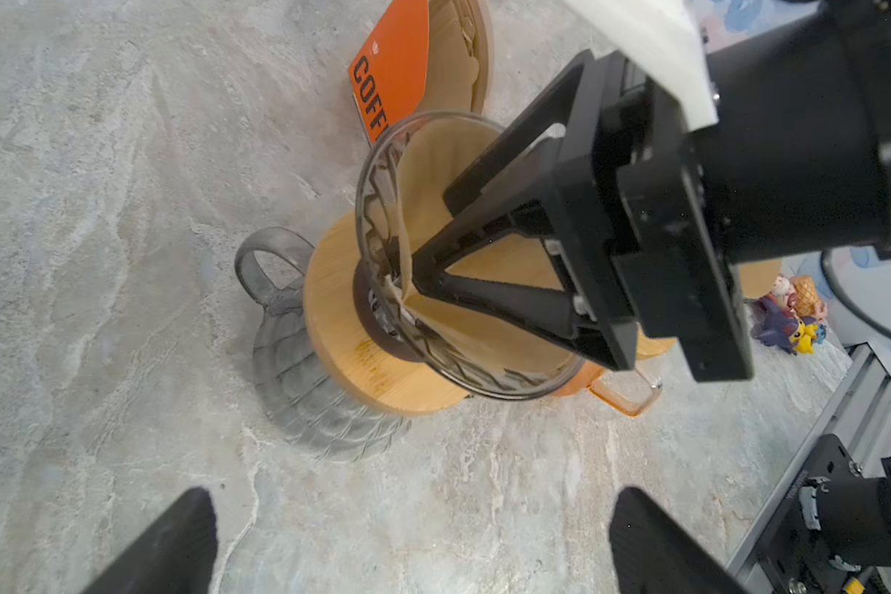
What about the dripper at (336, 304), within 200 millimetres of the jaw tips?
yes
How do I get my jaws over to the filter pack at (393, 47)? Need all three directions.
left by 15 millimetres / up by 36 millimetres / forward by 328 millimetres
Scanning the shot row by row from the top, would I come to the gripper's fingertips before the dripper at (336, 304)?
no
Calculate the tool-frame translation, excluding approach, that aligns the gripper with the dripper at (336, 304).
left by 34 millimetres / down by 38 millimetres
